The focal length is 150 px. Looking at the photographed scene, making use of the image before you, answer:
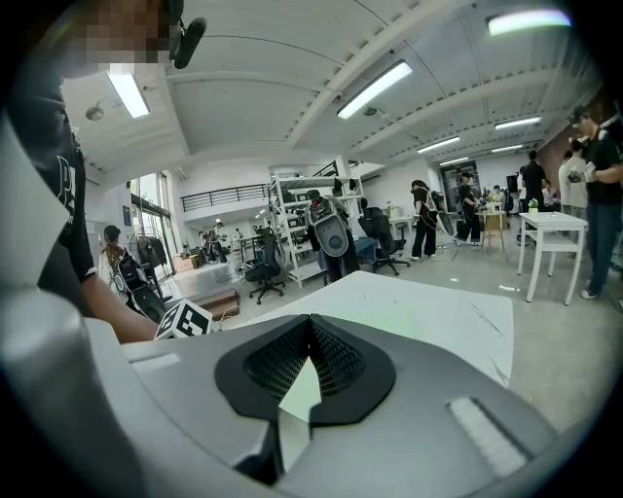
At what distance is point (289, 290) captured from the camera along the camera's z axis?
8.001ft

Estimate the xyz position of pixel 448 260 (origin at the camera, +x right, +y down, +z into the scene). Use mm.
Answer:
(2365, 295, 2005)

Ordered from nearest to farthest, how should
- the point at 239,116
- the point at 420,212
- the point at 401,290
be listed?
the point at 401,290
the point at 239,116
the point at 420,212

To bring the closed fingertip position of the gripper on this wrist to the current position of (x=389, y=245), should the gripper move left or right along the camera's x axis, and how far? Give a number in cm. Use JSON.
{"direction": "right", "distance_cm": 117.4}

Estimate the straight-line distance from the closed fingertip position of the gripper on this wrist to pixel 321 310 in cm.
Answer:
45.8

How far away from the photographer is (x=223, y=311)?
1835mm

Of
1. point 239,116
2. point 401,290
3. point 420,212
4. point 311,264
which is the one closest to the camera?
point 401,290

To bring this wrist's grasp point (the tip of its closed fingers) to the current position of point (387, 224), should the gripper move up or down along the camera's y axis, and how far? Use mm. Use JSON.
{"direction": "up", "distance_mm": 325}

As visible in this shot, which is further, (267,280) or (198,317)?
(267,280)

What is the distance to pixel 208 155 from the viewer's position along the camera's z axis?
81.14 inches

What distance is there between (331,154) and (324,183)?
107.0 centimetres

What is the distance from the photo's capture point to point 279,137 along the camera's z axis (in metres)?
2.548

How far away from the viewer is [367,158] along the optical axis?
13.010 ft

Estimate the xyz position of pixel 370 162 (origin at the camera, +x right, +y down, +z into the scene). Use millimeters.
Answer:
(1828, -2505, 4083)

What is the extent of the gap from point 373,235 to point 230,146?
2968mm

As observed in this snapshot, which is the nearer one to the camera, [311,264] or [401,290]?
[401,290]

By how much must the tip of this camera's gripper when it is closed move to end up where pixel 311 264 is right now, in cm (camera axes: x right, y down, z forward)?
(-0.6, 37.9, 291.7)

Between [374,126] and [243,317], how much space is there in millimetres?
4324

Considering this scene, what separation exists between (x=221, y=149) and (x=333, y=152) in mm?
2524

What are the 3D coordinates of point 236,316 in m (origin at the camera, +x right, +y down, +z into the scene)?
(-1.080, 1.051, 1.844)

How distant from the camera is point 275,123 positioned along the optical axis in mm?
2067

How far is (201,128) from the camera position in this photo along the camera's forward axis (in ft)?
5.215

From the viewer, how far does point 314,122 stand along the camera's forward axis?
226.0 cm

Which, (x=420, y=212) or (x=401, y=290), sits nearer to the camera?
(x=401, y=290)

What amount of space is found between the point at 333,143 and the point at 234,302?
13.009 feet

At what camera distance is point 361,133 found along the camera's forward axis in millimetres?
2870

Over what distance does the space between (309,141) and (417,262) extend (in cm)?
333.0
